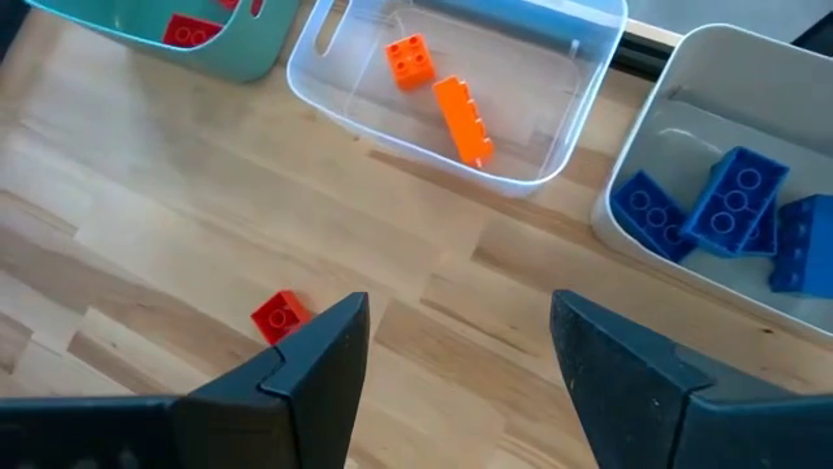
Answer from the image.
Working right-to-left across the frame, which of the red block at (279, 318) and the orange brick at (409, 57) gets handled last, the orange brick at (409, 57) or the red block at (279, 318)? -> The red block.
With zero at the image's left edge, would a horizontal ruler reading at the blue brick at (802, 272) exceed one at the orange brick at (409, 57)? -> Yes.
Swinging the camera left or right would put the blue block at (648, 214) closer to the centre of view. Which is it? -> Right.
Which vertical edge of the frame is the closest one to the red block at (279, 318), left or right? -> Left.
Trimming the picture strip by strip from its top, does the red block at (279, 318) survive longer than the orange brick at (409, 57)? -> Yes.
